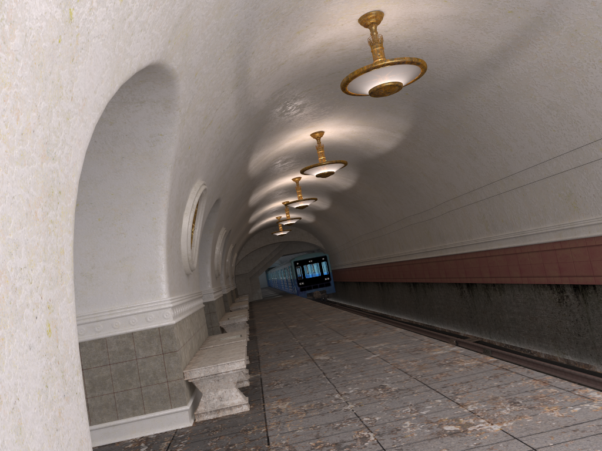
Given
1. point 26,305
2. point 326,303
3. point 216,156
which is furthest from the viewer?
point 326,303

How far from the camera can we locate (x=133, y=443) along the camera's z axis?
186 inches

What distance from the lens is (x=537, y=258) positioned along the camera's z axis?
8.75 m

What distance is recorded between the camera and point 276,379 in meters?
6.42

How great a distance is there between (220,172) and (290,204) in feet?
23.9

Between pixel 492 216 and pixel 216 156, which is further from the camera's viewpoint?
pixel 492 216

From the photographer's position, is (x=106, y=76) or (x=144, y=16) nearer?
(x=106, y=76)

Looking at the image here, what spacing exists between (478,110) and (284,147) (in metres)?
4.35

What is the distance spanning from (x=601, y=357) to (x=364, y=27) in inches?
231

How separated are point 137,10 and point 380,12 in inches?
154

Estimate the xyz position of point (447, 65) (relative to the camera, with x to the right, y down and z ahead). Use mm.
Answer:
(2060, -2259, 7351)

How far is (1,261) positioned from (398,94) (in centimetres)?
781

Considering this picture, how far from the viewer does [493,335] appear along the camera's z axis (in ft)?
36.5

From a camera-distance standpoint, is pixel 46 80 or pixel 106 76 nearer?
pixel 46 80

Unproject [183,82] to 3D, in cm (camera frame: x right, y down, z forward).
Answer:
(-93, -114, 415)

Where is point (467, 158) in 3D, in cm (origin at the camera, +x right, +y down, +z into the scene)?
(308, -124, 967)

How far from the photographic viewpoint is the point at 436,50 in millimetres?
7023

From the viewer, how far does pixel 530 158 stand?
8.02m

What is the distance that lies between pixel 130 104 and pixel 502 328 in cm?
903

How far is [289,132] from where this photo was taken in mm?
10057

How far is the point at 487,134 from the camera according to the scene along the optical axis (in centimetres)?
853

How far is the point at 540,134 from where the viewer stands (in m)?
7.47

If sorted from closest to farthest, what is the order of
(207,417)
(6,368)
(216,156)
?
(6,368), (207,417), (216,156)
